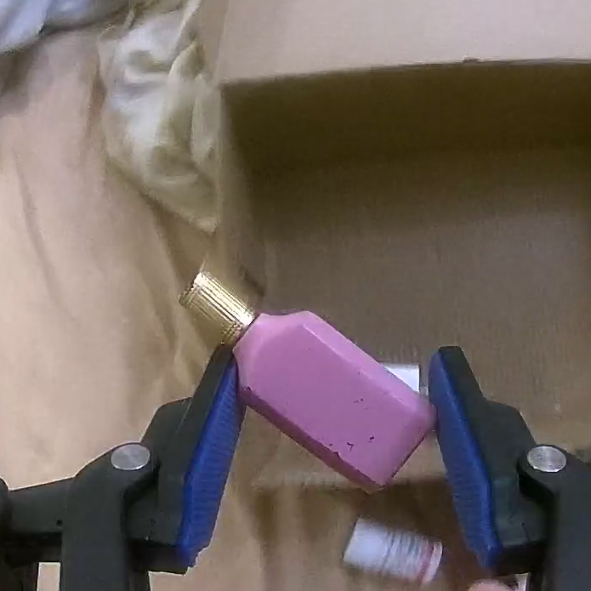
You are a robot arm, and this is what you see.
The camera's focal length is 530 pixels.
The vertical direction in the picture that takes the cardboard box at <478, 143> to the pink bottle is down.
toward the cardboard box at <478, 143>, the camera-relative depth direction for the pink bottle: farther
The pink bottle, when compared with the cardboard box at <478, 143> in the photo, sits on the left.
